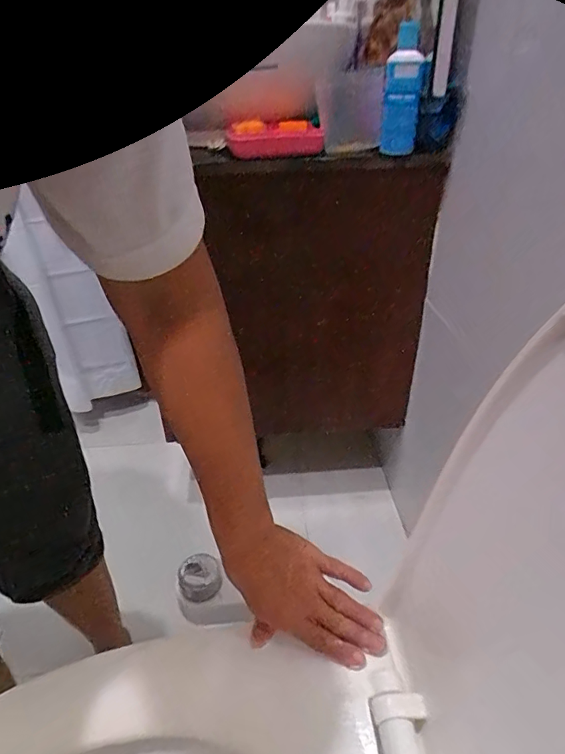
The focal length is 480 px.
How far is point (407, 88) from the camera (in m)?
0.700
